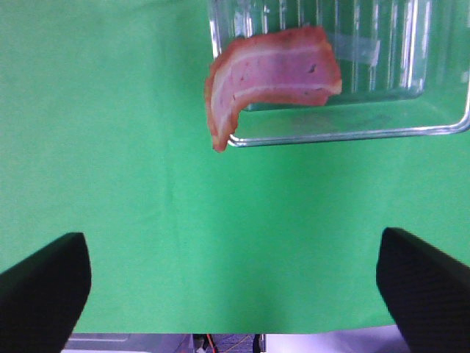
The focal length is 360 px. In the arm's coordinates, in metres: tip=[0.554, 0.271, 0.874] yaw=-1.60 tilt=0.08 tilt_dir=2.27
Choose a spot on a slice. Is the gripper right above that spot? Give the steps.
Slice: at (288, 66)
Spot straight below the gripper: (242, 125)
Gap right in the image ≈ 0.027 m
Gap up in the image ≈ 0.041 m
Image right, in the arm's axes = (cos(yaw), sin(yaw)) = (cos(-1.60), sin(-1.60)) = (-0.029, -1.000)
Image up, in the arm's axes = (-sin(yaw), cos(yaw)) = (1.000, -0.029)
Move = gap right × image right + gap up × image up = 0.027 × (-0.029, -1.000) + 0.041 × (1.000, -0.029) = (0.040, -0.028) m
New position = tip + move = (0.554, 0.271) + (0.040, -0.028) = (0.594, 0.243) m
Length of the move = √(0.040² + (-0.028)²) = 0.049 m
Lined up (within 0.02 m)? 0.049 ≥ 0.02, so no
